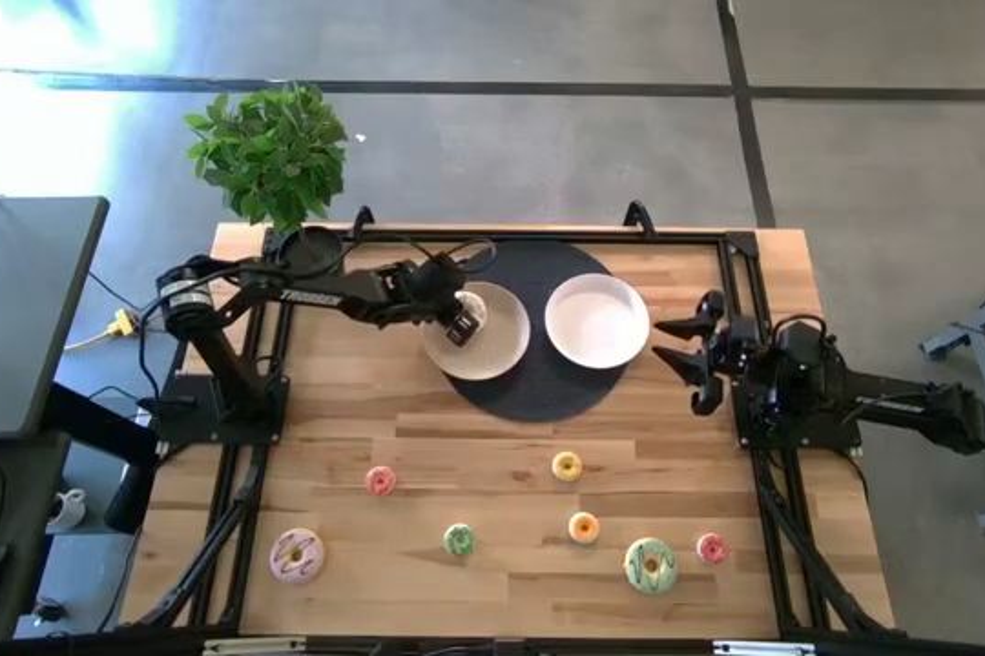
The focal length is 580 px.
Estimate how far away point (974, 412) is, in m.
0.859
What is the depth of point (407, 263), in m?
1.022
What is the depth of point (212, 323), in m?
0.699
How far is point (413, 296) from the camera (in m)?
0.875
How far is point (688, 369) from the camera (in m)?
0.858
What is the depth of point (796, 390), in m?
0.864
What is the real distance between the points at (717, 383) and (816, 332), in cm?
14.6
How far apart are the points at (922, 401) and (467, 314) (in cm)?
68.9
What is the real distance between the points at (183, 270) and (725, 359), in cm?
72.5
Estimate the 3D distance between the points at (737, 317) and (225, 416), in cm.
79.6
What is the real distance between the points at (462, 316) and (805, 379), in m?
0.532
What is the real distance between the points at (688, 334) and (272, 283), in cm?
59.8
